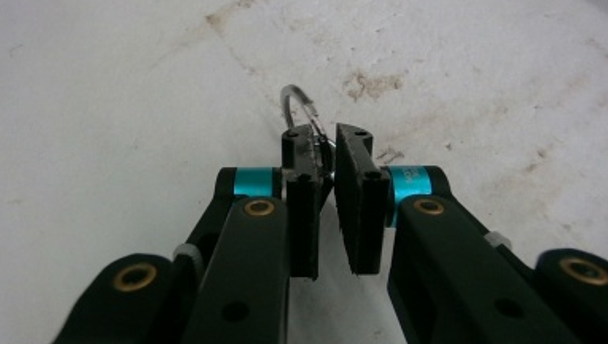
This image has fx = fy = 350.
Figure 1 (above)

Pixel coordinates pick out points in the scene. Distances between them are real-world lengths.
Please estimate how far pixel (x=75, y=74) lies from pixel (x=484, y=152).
roughly 6.3 inches
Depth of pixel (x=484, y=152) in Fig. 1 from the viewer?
The camera is 4.7 inches from pixel (x=484, y=152) in Fig. 1.
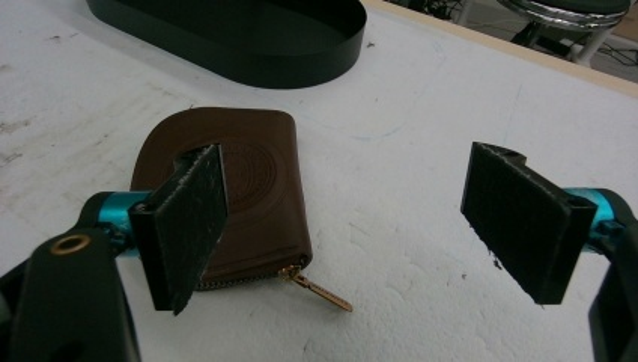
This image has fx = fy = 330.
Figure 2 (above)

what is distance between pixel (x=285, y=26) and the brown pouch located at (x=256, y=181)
My estimate is 8.6 inches.
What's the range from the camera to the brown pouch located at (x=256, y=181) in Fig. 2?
About 6.4 inches.
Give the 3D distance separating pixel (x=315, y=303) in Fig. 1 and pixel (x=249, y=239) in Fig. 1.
About 1.9 inches.
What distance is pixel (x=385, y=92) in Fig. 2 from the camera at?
It's 10.5 inches away.
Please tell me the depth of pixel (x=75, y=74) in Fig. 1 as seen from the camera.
Looks like 5.5 inches.
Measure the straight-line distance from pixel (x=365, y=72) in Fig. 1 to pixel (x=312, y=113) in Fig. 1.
Looks like 1.1 inches.
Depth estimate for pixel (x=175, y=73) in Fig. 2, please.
About 10.4 inches from the camera.
